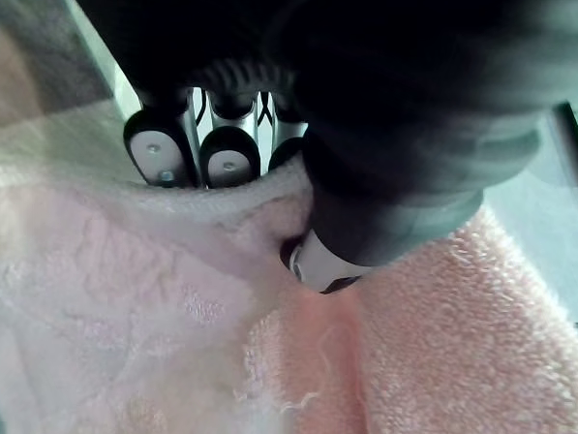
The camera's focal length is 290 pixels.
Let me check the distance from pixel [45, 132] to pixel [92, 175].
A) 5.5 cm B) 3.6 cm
A
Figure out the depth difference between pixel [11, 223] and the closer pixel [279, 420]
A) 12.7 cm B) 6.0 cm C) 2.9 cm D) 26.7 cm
C
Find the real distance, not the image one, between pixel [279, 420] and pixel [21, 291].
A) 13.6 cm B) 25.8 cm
A
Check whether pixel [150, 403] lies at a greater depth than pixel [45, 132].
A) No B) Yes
A
